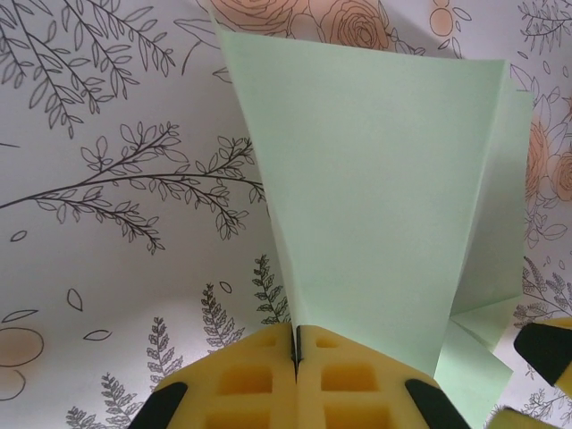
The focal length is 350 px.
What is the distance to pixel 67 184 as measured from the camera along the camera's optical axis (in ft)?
0.307

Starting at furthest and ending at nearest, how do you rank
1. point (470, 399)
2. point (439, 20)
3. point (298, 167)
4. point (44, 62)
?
point (470, 399)
point (439, 20)
point (298, 167)
point (44, 62)

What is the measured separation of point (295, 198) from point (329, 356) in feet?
0.190

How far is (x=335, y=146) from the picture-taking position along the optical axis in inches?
4.77

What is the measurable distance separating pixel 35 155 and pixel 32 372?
0.059m

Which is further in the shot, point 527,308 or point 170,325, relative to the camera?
point 527,308

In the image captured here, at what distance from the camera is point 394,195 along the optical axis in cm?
13.3

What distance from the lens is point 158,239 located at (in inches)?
4.11

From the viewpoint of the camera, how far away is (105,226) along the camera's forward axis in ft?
0.323

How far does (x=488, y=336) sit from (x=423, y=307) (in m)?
0.050

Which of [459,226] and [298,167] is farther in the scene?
[459,226]

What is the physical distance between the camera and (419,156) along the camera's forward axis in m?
0.138

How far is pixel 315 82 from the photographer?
116 millimetres

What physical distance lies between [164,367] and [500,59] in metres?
0.186

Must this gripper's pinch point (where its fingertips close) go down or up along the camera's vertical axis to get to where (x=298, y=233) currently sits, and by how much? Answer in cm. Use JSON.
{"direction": "up", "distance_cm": 2.8}

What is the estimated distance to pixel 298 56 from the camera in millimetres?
114

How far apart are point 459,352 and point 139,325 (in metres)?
0.138

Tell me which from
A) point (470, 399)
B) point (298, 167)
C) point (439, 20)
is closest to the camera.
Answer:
point (298, 167)

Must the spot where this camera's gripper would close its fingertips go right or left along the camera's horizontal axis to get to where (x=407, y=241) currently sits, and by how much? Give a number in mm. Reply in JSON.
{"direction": "right", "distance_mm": 45}

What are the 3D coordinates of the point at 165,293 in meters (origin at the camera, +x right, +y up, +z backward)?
(-0.038, -0.024, -0.107)

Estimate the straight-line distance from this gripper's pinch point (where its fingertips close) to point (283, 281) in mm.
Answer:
31

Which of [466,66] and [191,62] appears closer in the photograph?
[191,62]

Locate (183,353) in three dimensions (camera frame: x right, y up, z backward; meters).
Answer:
(-0.034, -0.044, -0.110)

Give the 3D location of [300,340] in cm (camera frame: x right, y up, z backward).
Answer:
(0.3, -2.9, -8.0)

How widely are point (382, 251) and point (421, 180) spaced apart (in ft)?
0.109

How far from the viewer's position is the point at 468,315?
16.3 centimetres

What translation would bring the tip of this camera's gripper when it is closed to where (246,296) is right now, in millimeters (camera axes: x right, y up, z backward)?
(-16, 7, -24)
